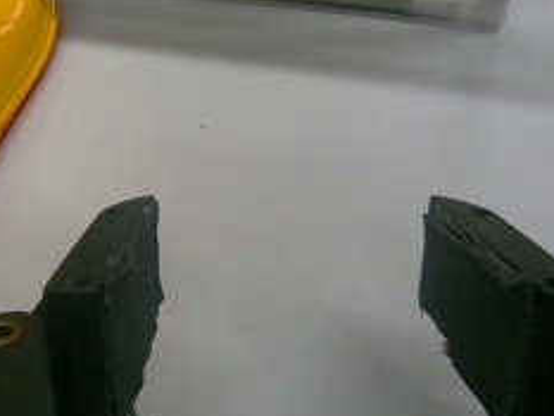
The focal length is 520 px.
<question>the surface at [505, 348] further than 200 millimeters from cam</question>
<answer>no</answer>
<question>Please tell me the depth of the surface at [91, 231] as seen from the camera.</question>
<answer>approx. 83 millimeters</answer>
<question>Is the surface at [179, 410] more remote from the camera than the surface at [548, 198]?</question>
<answer>no</answer>
<question>What is the direct line distance between the surface at [91, 231] and the surface at [153, 103]?</question>
<answer>approx. 107 millimeters</answer>
<question>Need to know the nearer one: the surface at [153, 103] or the surface at [529, 374].</question>
<answer>the surface at [529, 374]</answer>
<question>camera to the surface at [243, 317] distance pls</question>
<answer>approx. 132 millimeters</answer>
